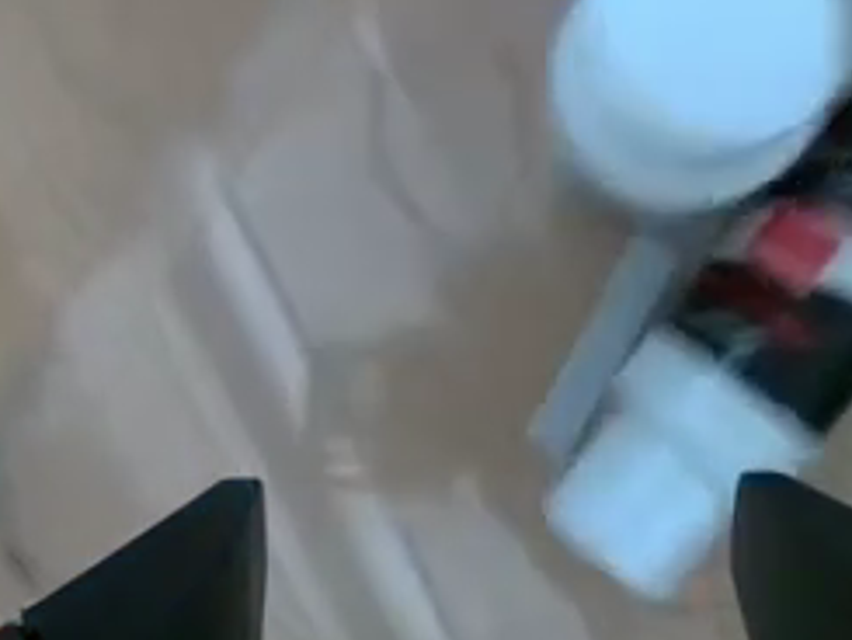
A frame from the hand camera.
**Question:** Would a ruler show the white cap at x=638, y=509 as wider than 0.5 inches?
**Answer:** Yep

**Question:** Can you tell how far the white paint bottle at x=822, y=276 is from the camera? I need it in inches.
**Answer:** 6.7 inches

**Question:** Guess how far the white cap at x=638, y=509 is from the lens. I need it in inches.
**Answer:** 6.9 inches

